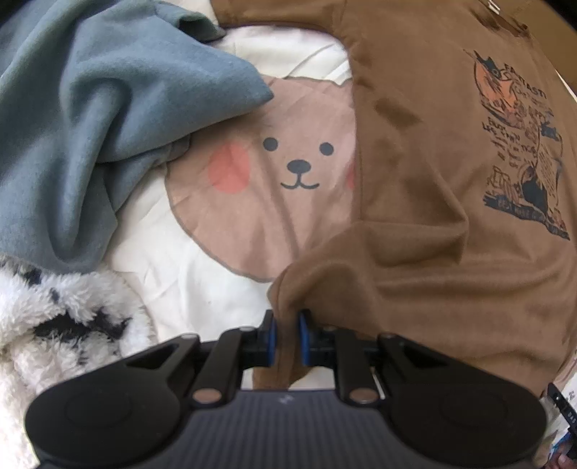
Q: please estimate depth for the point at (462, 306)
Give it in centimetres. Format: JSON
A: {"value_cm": 16.6}
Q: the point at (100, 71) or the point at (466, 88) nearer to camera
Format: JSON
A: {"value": "point at (100, 71)"}
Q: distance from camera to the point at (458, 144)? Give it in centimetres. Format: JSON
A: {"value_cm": 18.5}
